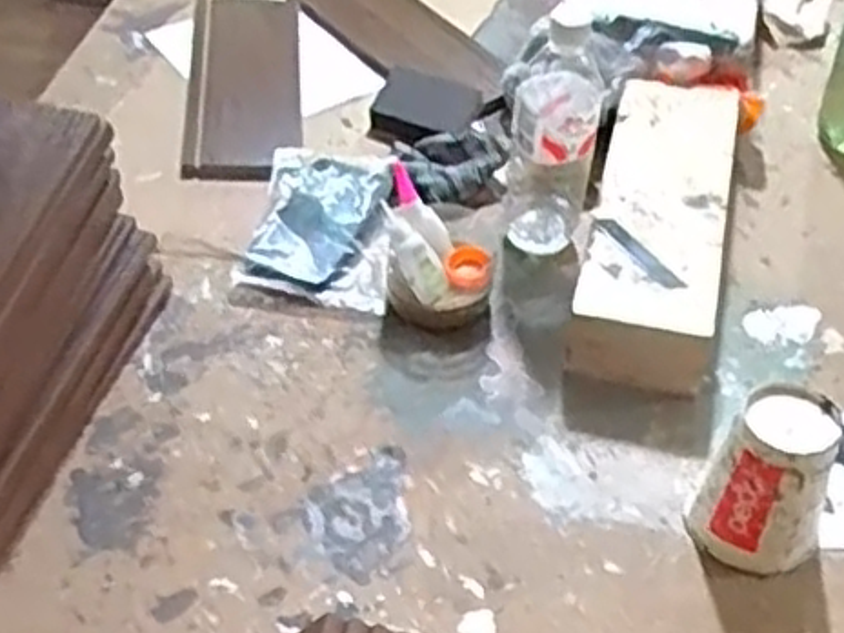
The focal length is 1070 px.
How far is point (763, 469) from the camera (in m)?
0.698
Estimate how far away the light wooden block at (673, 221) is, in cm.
96.0
